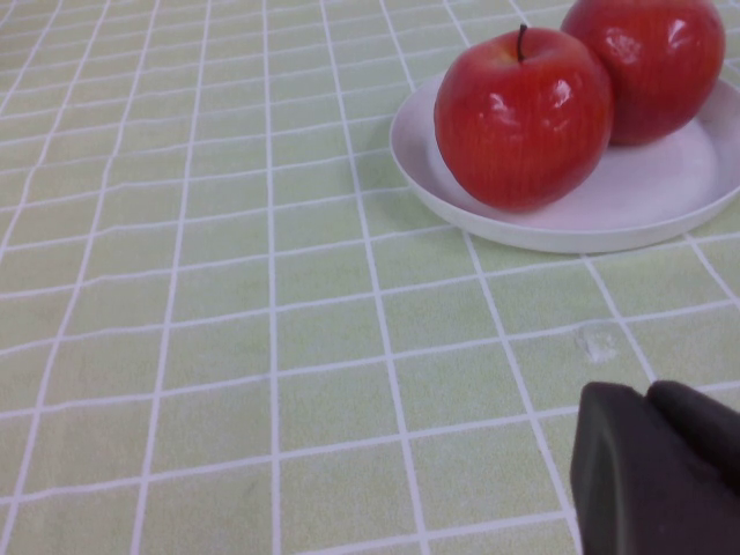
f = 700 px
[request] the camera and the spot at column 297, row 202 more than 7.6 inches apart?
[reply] Yes.
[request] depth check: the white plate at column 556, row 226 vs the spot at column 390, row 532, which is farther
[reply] white plate at column 556, row 226
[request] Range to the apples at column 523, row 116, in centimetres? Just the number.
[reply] 30.0
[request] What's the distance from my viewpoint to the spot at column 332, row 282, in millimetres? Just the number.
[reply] 331
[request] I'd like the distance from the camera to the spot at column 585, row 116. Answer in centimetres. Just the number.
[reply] 30.5
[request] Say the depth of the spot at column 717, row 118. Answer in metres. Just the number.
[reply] 0.378
